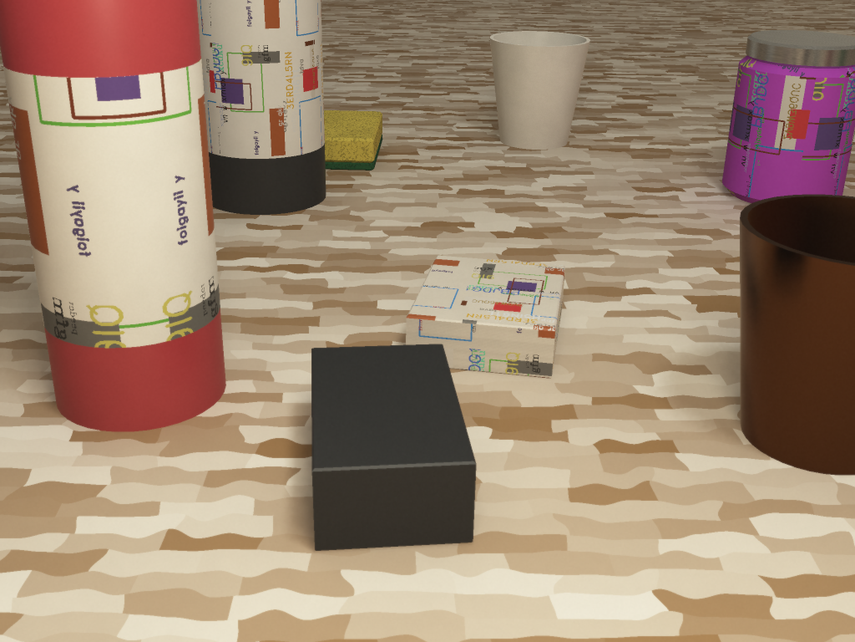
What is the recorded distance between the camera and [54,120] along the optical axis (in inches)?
14.66

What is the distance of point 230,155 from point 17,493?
348 millimetres

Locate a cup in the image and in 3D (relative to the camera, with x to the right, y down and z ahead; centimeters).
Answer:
(537, 86), at (9.3, -19.8, 84.0)

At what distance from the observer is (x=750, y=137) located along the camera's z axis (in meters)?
0.72

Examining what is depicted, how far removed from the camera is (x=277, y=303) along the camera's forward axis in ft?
1.82

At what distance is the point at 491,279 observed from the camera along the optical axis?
522 millimetres

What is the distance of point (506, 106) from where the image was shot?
86.3 cm

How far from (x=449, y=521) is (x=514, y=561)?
0.03 metres

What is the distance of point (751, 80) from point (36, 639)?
596 mm

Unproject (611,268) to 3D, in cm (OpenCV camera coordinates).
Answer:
(11.3, -3.2, 61.2)

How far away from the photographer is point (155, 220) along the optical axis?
0.40m

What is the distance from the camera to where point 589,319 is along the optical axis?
0.54 m

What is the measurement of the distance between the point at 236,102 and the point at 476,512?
1.273 ft

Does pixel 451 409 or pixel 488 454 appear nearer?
pixel 451 409

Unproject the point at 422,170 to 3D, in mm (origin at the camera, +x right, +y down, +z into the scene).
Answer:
(-4, -121, 803)

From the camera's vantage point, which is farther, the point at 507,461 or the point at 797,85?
the point at 797,85

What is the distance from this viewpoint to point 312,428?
36.5 cm
